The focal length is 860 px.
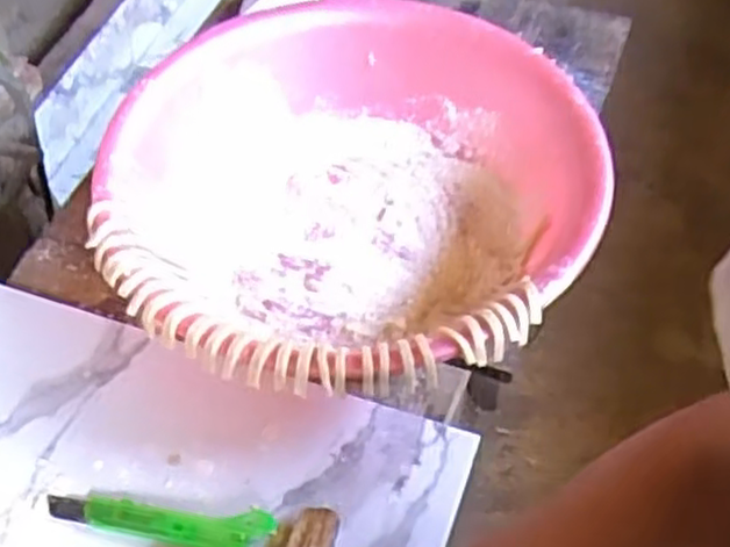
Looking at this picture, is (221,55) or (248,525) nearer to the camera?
(248,525)

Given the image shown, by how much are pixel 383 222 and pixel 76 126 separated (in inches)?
56.51

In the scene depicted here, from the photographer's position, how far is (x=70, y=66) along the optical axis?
6.507 ft

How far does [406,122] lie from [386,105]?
2.7cm

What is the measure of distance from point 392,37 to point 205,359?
39.6cm

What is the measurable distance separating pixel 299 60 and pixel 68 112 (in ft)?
4.351

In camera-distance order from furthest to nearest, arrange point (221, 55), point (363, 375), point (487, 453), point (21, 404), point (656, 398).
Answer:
point (656, 398) > point (487, 453) > point (221, 55) > point (21, 404) > point (363, 375)

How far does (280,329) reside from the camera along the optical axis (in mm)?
753

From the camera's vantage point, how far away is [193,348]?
612 millimetres

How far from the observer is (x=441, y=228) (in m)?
0.822

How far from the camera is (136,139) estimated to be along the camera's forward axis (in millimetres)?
752

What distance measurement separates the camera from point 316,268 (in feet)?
2.593

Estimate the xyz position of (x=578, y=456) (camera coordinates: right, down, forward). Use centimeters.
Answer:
(39.9, 34.7, 162.3)

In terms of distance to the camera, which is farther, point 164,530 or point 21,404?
point 21,404

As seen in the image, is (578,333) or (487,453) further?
(578,333)

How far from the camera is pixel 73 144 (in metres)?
2.040

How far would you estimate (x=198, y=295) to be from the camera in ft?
2.410

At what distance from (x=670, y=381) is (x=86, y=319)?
4.500 feet

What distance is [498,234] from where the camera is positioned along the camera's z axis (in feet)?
2.620

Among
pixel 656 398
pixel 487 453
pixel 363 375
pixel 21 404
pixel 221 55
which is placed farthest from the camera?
pixel 656 398

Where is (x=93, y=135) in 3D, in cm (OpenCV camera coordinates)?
(-66.9, -33.8, 210.1)

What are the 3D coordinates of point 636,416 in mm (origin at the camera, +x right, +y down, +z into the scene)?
(544, 290, 1750)

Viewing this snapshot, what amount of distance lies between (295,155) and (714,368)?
49.85 inches
